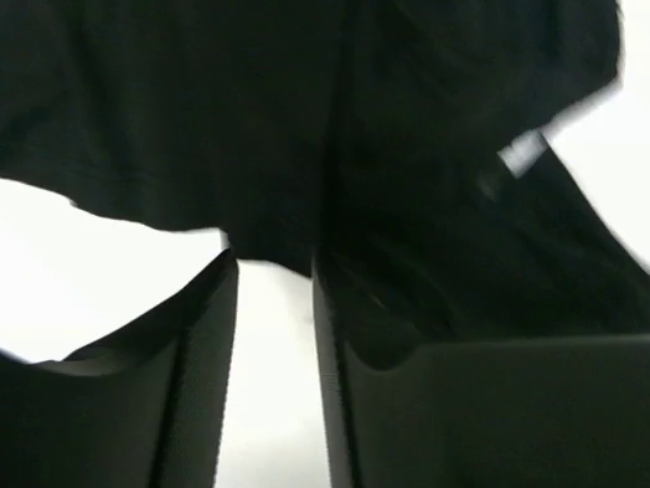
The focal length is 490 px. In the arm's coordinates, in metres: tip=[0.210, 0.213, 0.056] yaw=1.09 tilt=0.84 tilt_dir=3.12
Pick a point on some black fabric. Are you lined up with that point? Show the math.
Black fabric: pixel (154, 58)
Going straight down, the gripper lands at: (325, 231)
Gap right in the image: about -0.073 m
Gap up in the image: about 0.068 m
Image right, in the arm's axes = (cos(yaw), sin(yaw)) = (cos(1.09), sin(1.09)) = (0.462, 0.887)
Image up, in the arm's axes = (-sin(yaw), cos(yaw)) = (-0.887, 0.462)
Move = gap right * image right + gap up * image up = -0.073 * (0.462, 0.887) + 0.068 * (-0.887, 0.462) = (-0.094, -0.033) m
New position = tip + move = (0.210, 0.213) + (-0.094, -0.033) = (0.116, 0.180) m
Distance to move = sqrt((-0.094)^2 + (-0.033)^2) = 0.100 m
Lined up (within 0.02 m)? 0.100 >= 0.02, so no
